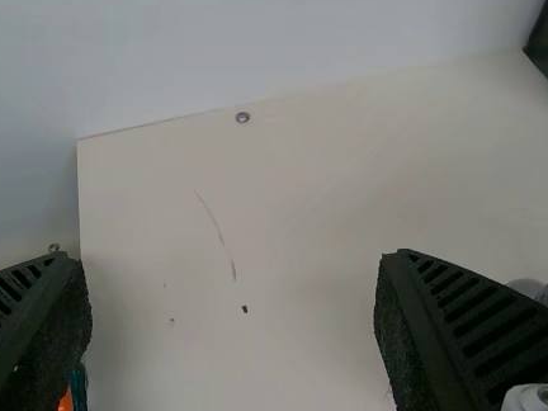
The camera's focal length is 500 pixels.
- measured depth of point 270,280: 401mm
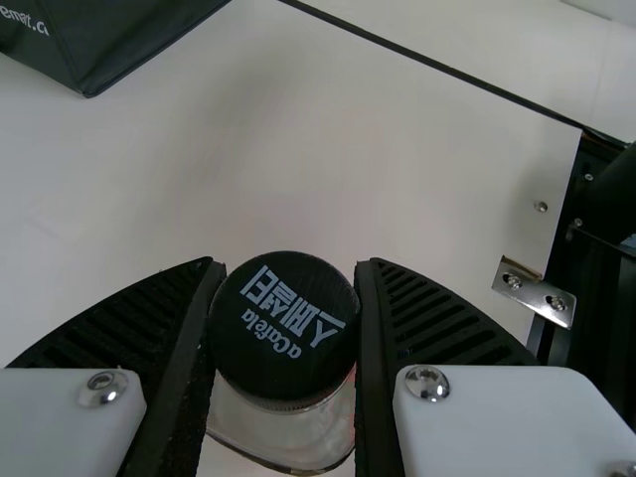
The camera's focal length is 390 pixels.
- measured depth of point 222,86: 415mm
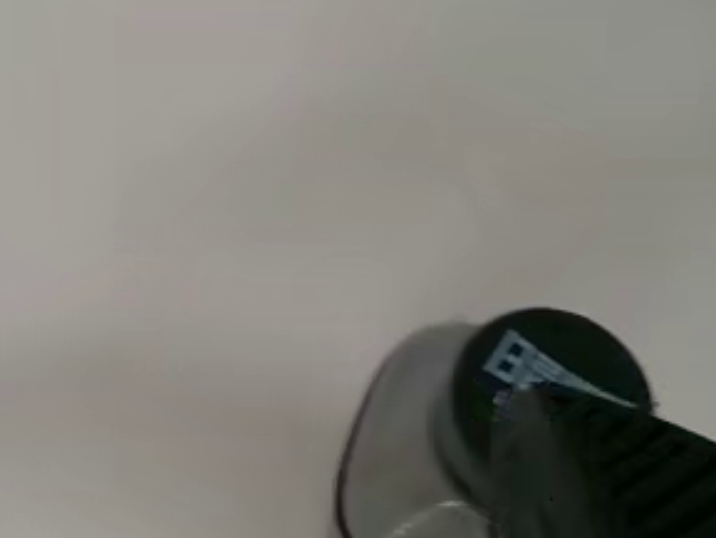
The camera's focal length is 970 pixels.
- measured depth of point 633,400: 181mm
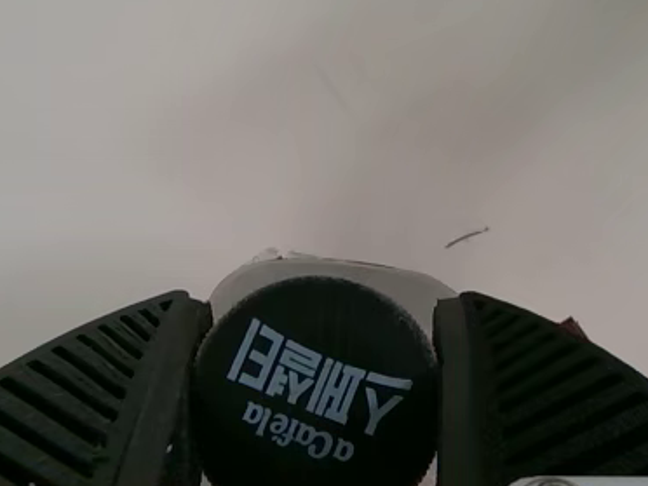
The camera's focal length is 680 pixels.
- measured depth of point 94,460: 83mm
